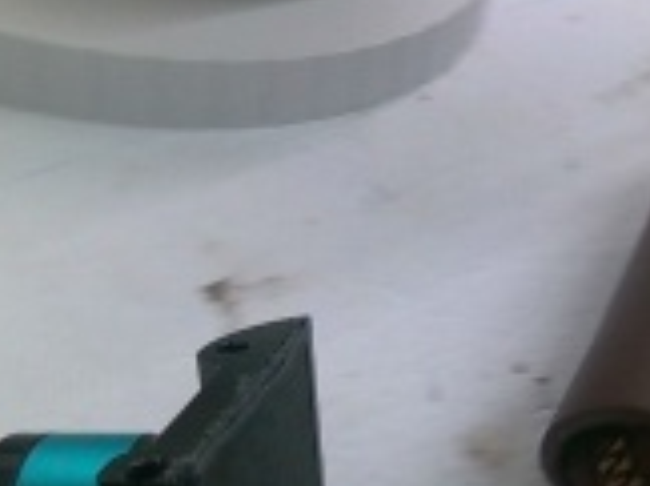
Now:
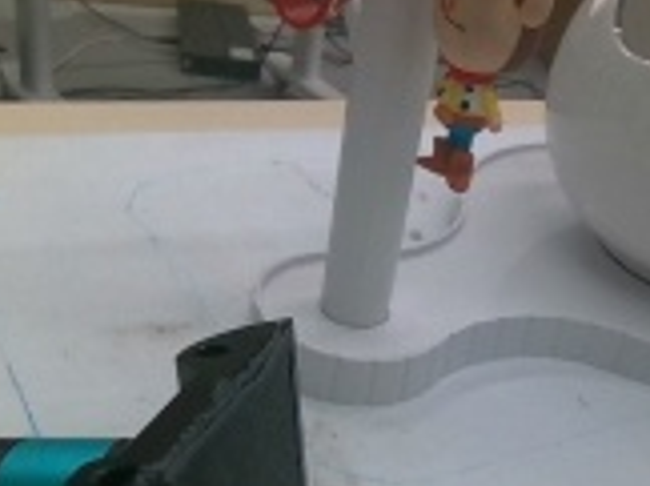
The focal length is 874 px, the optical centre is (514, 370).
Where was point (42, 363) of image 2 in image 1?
out of view
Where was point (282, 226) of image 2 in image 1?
out of view
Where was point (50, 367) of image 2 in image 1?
out of view
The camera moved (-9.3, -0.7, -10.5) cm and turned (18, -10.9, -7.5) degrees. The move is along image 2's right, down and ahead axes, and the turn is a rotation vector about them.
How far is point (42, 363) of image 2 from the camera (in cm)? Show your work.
Match in image 1: out of view, so can't triangulate
Depth by eye: about 22.6 cm
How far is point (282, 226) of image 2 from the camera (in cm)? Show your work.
Match in image 1: out of view, so can't triangulate
Depth by eye: about 31.1 cm
